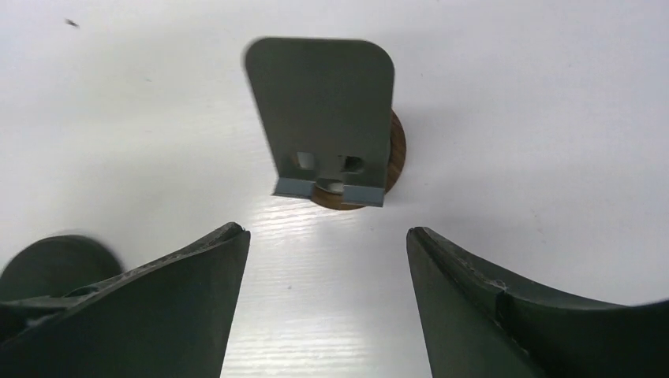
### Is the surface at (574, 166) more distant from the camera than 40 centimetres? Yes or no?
No.

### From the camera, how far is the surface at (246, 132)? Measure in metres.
0.278 metres.

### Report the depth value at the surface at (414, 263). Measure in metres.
0.136 metres.

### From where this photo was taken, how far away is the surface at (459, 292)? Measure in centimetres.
9.0 centimetres.

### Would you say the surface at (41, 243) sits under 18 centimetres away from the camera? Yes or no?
No.

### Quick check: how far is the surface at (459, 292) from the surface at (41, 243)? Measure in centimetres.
32.5 centimetres.

